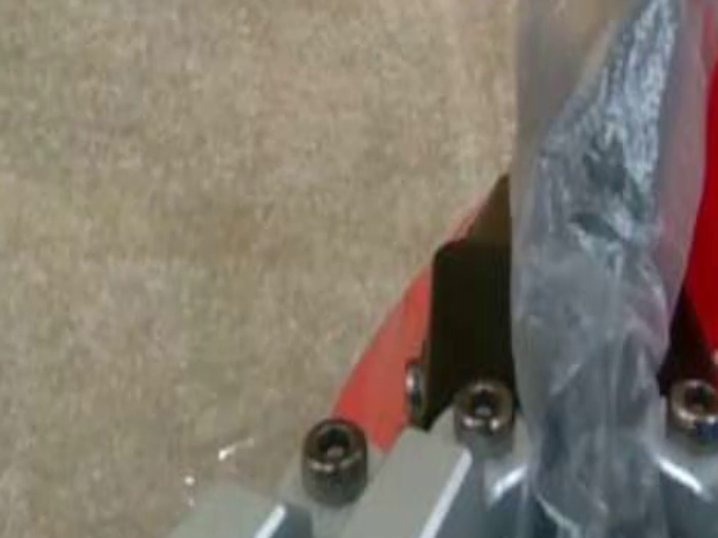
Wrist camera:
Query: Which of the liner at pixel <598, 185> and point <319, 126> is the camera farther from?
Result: Point <319, 126>
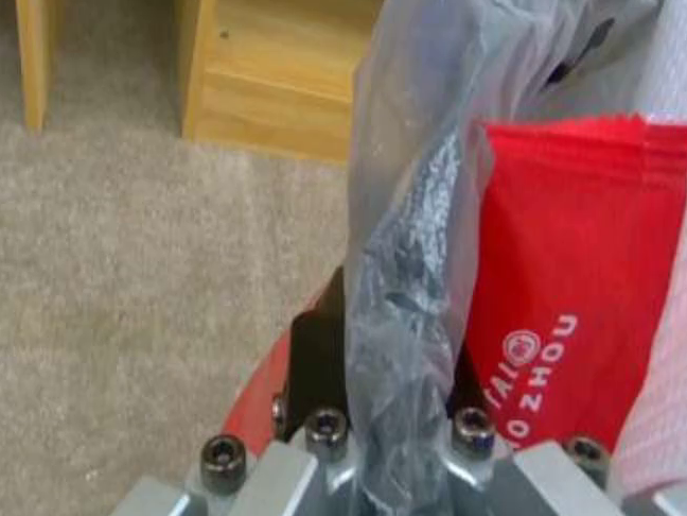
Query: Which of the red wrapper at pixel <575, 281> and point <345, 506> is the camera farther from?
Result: The red wrapper at pixel <575, 281>
